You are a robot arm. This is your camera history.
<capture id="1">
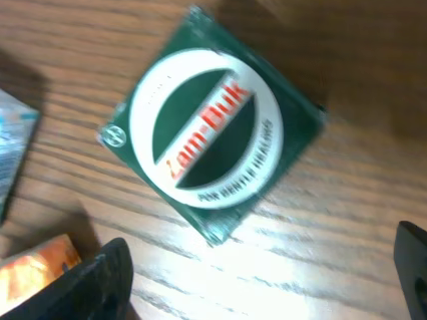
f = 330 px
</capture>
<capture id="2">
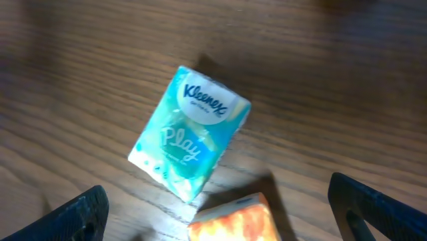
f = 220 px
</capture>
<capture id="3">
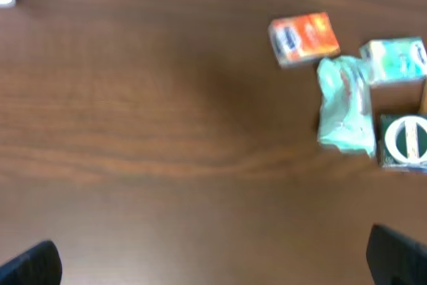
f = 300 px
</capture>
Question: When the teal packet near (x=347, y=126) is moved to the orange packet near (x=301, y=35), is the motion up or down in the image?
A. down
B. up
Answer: B

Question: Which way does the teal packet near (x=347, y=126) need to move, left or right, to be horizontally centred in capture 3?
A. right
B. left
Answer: B

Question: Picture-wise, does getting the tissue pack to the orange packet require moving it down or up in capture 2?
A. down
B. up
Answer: A

